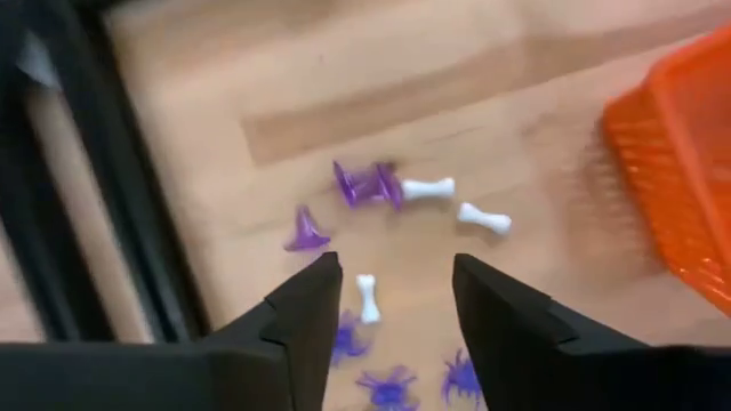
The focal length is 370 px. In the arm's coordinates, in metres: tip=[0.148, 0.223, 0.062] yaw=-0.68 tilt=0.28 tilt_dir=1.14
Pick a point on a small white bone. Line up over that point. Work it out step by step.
Small white bone: at (417, 188)
Going straight down, the gripper lands at: (399, 235)
Gap right in the picture ≈ 0.008 m
Gap up in the picture ≈ 0.023 m
Picture right, in the arm's axes = (cos(yaw), sin(yaw)) = (cos(-0.68), sin(-0.68)) = (0.778, -0.629)
Picture up, in the arm's axes = (-sin(yaw), cos(yaw)) = (0.629, 0.778)
Move = gap right · picture right + gap up · picture up = 0.008 · (0.778, -0.629) + 0.023 · (0.629, 0.778) = (0.021, 0.013) m
New position = tip + move = (0.148, 0.223) + (0.021, 0.013) = (0.169, 0.236) m
Length of the move = √(0.021² + 0.013²) = 0.025 m
Lined up already (within 0.02 m)? 0.025 ≥ 0.02, so no
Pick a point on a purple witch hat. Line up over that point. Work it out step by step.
Purple witch hat: at (308, 240)
Going straight down, the gripper lands at: (399, 235)
Gap right in the picture ≈ -0.046 m
Gap up in the picture ≈ -0.002 m
Picture right, in the arm's axes = (cos(yaw), sin(yaw)) = (cos(-0.68), sin(-0.68)) = (0.778, -0.629)
Picture up, in the arm's axes = (-sin(yaw), cos(yaw)) = (0.629, 0.778)
Move = gap right · picture right + gap up · picture up = -0.046 · (0.778, -0.629) + (-0.002) · (0.629, 0.778) = (-0.037, 0.027) m
New position = tip + move = (0.148, 0.223) + (-0.037, 0.027) = (0.111, 0.250) m
Length of the move = √((-0.037)² + 0.027²) = 0.046 m
Lined up already (within 0.02 m)? 0.046 ≥ 0.02, so no
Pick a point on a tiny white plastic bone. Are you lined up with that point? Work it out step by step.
Tiny white plastic bone: at (363, 280)
Going straight down, the gripper lands at: (399, 235)
Gap right in the picture ≈ -0.018 m
Gap up in the picture ≈ -0.022 m
Picture right, in the arm's axes = (cos(yaw), sin(yaw)) = (cos(-0.68), sin(-0.68)) = (0.778, -0.629)
Picture up, in the arm's axes = (-sin(yaw), cos(yaw)) = (0.629, 0.778)
Move = gap right · picture right + gap up · picture up = -0.018 · (0.778, -0.629) + (-0.022) · (0.629, 0.778) = (-0.028, -0.006) m
New position = tip + move = (0.148, 0.223) + (-0.028, -0.006) = (0.120, 0.217) m
Length of the move = √((-0.028)² + (-0.006)²) = 0.029 m
Lined up (within 0.02 m)? 0.029 ≥ 0.02, so no
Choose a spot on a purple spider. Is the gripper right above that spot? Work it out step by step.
Purple spider: at (390, 389)
Going straight down, the gripper lands at: (399, 235)
Gap right in the picture ≈ -0.005 m
Gap up in the picture ≈ -0.083 m
Picture right, in the arm's axes = (cos(yaw), sin(yaw)) = (cos(-0.68), sin(-0.68)) = (0.778, -0.629)
Picture up, in the arm's axes = (-sin(yaw), cos(yaw)) = (0.629, 0.778)
Move = gap right · picture right + gap up · picture up = -0.005 · (0.778, -0.629) + (-0.083) · (0.629, 0.778) = (-0.056, -0.061) m
New position = tip + move = (0.148, 0.223) + (-0.056, -0.061) = (0.092, 0.162) m
Length of the move = √((-0.056)² + (-0.061)²) = 0.083 m
Lined up (within 0.02 m)? 0.083 ≥ 0.02, so no
